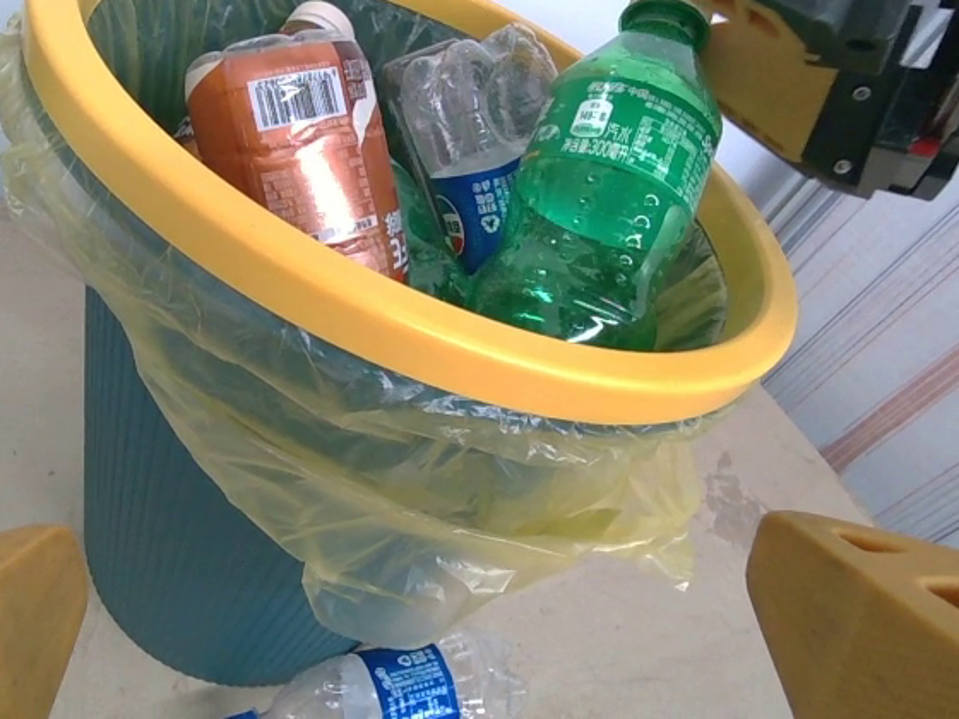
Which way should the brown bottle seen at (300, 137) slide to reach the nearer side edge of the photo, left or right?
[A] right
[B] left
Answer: B
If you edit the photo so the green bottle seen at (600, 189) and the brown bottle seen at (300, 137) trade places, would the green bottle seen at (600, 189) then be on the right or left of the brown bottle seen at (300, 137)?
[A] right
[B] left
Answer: B
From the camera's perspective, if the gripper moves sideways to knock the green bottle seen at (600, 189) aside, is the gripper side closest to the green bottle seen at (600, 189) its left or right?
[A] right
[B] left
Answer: A
